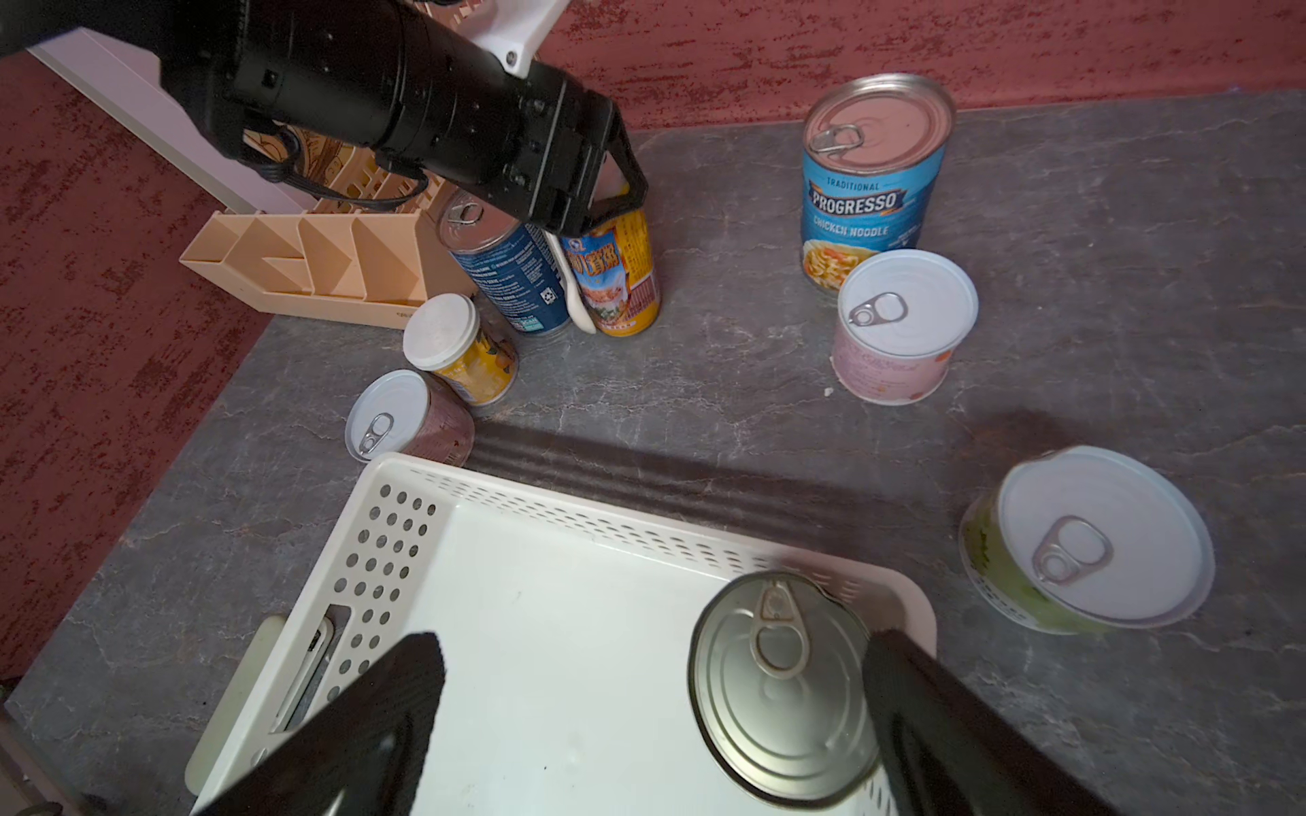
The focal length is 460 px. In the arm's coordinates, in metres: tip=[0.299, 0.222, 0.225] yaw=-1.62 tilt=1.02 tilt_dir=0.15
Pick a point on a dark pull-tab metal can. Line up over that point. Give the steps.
Dark pull-tab metal can: at (785, 685)
Going straight down, the gripper lands at: (725, 673)
Error right in the picture ≈ 0.022 m
Error up in the picture ≈ -0.004 m
Picture right, in the arm's axes = (cos(yaw), sin(yaw)) = (cos(-1.62), sin(-1.62)) = (-0.049, -0.999)
Picture up, in the arm's axes = (-sin(yaw), cos(yaw)) = (0.999, -0.049)
Move = error right * picture right + error up * picture up = 0.022 * (-0.049, -0.999) + (-0.004) * (0.999, -0.049) = (-0.005, -0.022) m
New position = tip + move = (0.299, 0.222) + (-0.005, -0.022) = (0.294, 0.200) m
Distance to move = sqrt((-0.005)^2 + (-0.022)^2) = 0.023 m
Lined up before the move (within 0.02 m)? 0.023 >= 0.02, so no
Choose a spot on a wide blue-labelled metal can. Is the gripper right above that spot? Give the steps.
Wide blue-labelled metal can: at (509, 275)
Going straight down, the gripper lands at: (725, 673)
Error right in the picture ≈ -0.156 m
Error up in the picture ≈ 0.259 m
Picture right, in the arm's axes = (cos(yaw), sin(yaw)) = (cos(-1.62), sin(-1.62)) = (-0.049, -0.999)
Picture up, in the arm's axes = (-sin(yaw), cos(yaw)) = (0.999, -0.049)
Move = error right * picture right + error up * picture up = -0.156 * (-0.049, -0.999) + 0.259 * (0.999, -0.049) = (0.266, 0.143) m
New position = tip + move = (0.299, 0.222) + (0.266, 0.143) = (0.565, 0.365) m
Distance to move = sqrt(0.266^2 + 0.143^2) = 0.302 m
Lined up (within 0.02 m)? 0.302 >= 0.02, so no
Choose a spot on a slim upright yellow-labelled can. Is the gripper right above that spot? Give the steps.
Slim upright yellow-labelled can: at (617, 283)
Going straight down, the gripper lands at: (725, 673)
Error right in the picture ≈ -0.069 m
Error up in the picture ≈ 0.240 m
Picture right, in the arm's axes = (cos(yaw), sin(yaw)) = (cos(-1.62), sin(-1.62)) = (-0.049, -0.999)
Picture up, in the arm's axes = (-sin(yaw), cos(yaw)) = (0.999, -0.049)
Move = error right * picture right + error up * picture up = -0.069 * (-0.049, -0.999) + 0.240 * (0.999, -0.049) = (0.243, 0.057) m
New position = tip + move = (0.299, 0.222) + (0.243, 0.057) = (0.542, 0.279) m
Distance to move = sqrt(0.243^2 + 0.057^2) = 0.250 m
Lined up (within 0.02 m)? 0.250 >= 0.02, so no
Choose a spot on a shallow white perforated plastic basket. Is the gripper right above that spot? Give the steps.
Shallow white perforated plastic basket: at (386, 551)
Going straight down, the gripper lands at: (725, 673)
Error right in the picture ≈ -0.242 m
Error up in the picture ≈ 0.069 m
Picture right, in the arm's axes = (cos(yaw), sin(yaw)) = (cos(-1.62), sin(-1.62)) = (-0.049, -0.999)
Picture up, in the arm's axes = (-sin(yaw), cos(yaw)) = (0.999, -0.049)
Move = error right * picture right + error up * picture up = -0.242 * (-0.049, -0.999) + 0.069 * (0.999, -0.049) = (0.081, 0.238) m
New position = tip + move = (0.299, 0.222) + (0.081, 0.238) = (0.380, 0.460) m
Distance to move = sqrt(0.081^2 + 0.238^2) = 0.251 m
Lined up (within 0.02 m)? 0.251 >= 0.02, so no
